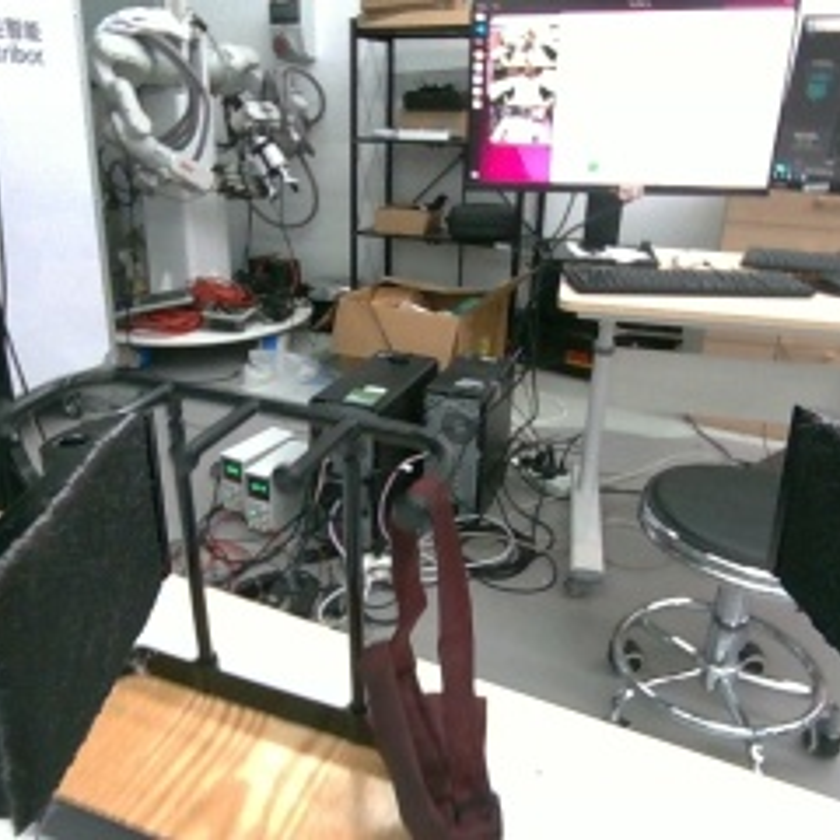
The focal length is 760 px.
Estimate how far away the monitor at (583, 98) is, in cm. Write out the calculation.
Physical span ≈ 58.8 cm
Opposite edges: (470, 98), (778, 98)
Apparent span = 778 - 470 = 308 px
Distance from the camera = focal length · physical span / apparent span = 760 · 58.8 / 308 = 145.1 cm
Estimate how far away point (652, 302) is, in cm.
129.5
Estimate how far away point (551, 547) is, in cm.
177.4
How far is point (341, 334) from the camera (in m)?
2.81
